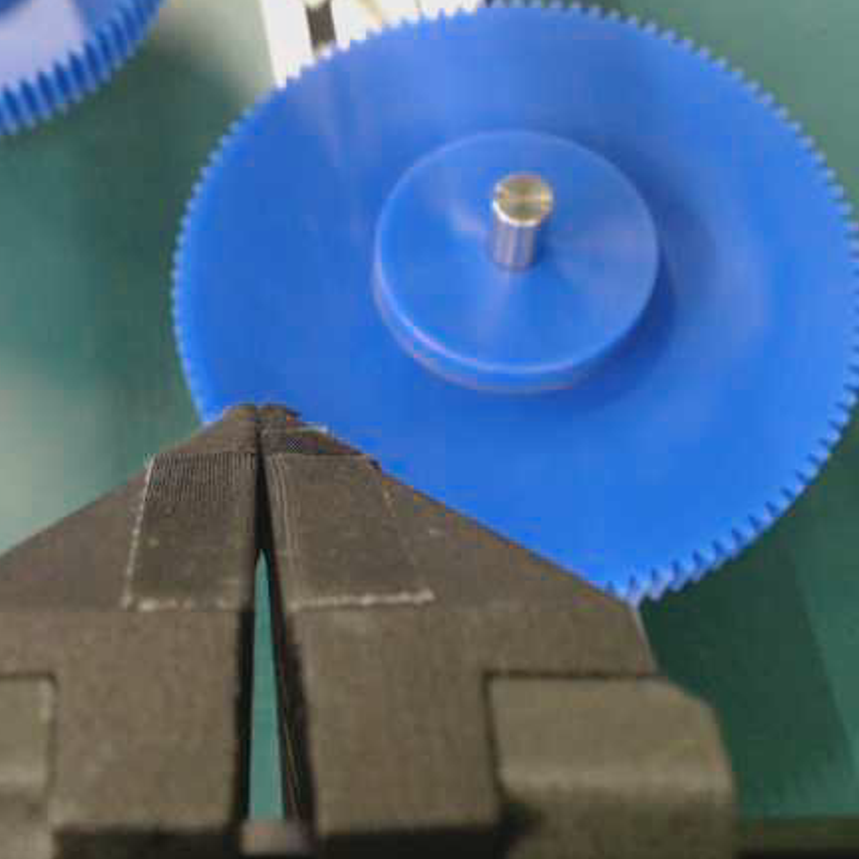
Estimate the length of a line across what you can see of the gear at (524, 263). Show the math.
Actual span: about 14.3 cm
Endpoints: (229, 136), (852, 404)
Span in pixels = sqrt((852 - 229)^2 + (404 - 136)^2) = 678 px
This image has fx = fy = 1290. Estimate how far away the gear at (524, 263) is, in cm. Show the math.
Depth = focal length * actual span / span in pixels = 1290 * 14.3 / 678 = 27.2 cm
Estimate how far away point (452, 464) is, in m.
0.26
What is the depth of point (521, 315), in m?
0.26
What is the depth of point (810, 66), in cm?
33.3
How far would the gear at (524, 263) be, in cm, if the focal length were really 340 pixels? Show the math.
Depth = focal length * actual span / span in pixels = 340 * 14.3 / 678 = 7.2 cm
